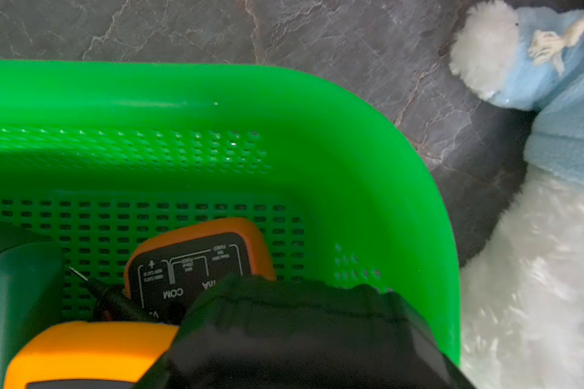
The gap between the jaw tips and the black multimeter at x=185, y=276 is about 94 mm.
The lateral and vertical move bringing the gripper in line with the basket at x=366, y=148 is 17 mm right and 48 mm up.
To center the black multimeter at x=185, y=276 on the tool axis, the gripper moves 63 mm left and 26 mm down.
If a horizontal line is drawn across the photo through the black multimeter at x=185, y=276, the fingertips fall below it.
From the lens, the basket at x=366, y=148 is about 106 mm away.
